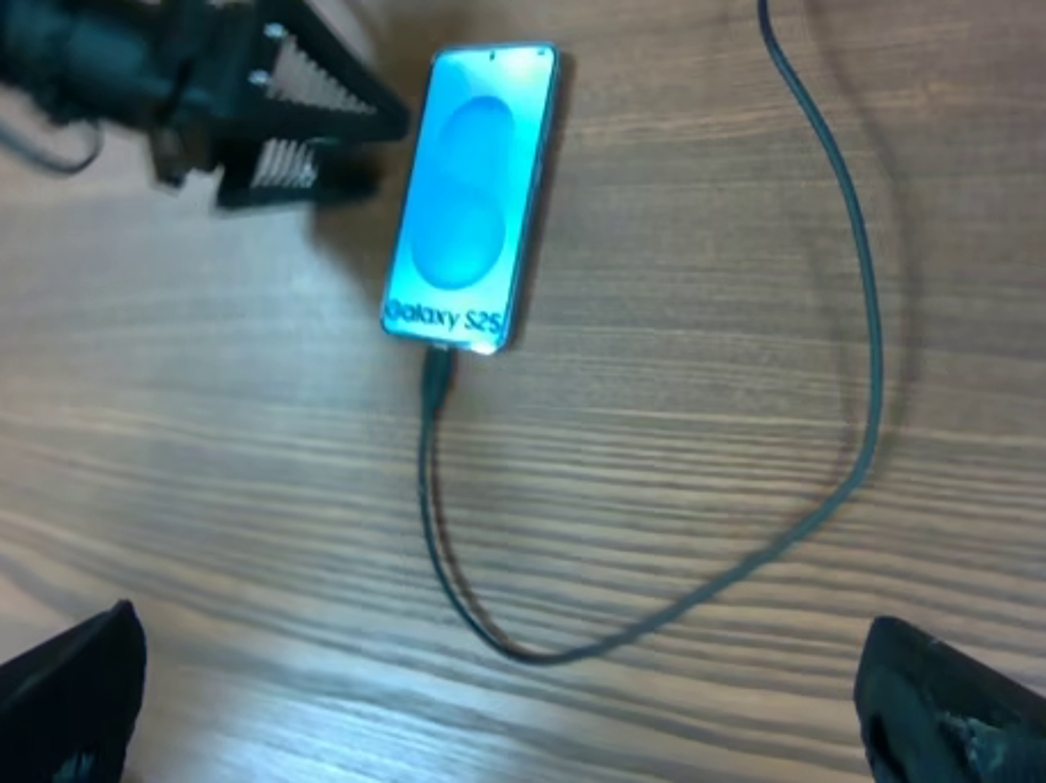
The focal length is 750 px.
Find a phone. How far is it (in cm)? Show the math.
Location: (449, 303)
Edges: (443, 343), (498, 46)
Apparent span = sqrt((498 - 443)**2 + (343 - 46)**2) = 302 px
Actual span ~ 14.7 cm
Distance from the camera = focal length * actual span / apparent span = 750 * 14.7 / 302 = 36.5 cm
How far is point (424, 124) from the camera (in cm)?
37.2
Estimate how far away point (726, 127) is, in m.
0.313
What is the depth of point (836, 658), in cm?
27.4
